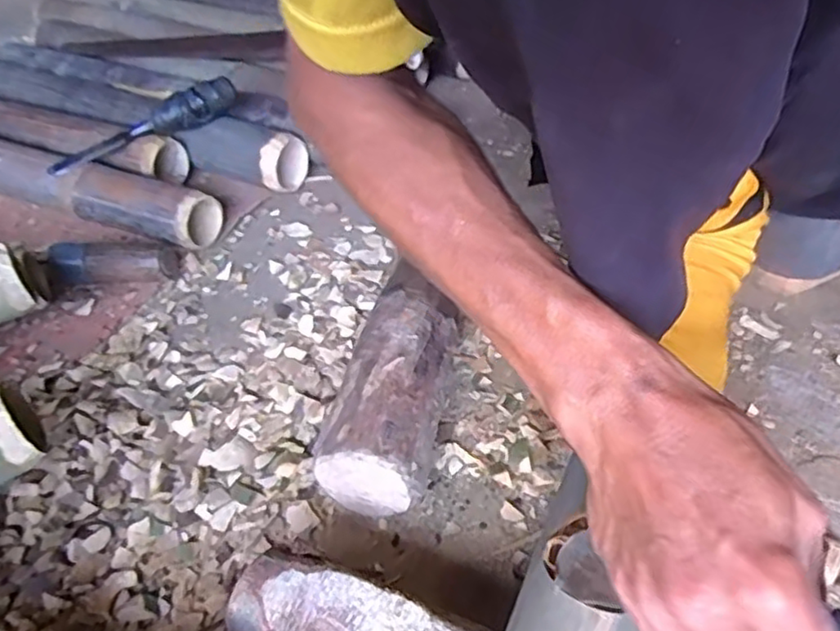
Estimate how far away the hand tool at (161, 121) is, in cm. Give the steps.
Edges: (47, 171), (234, 88)
Physical size across the view ≈ 21.4 cm
Size in pixels = sqrt((234 - 47)^2 + (171 - 88)^2) = 205 px
Focal length ≈ 660 px
Distance = focal length * physical size / size in pixels = 660 * 21.4 / 205 = 68.9 cm
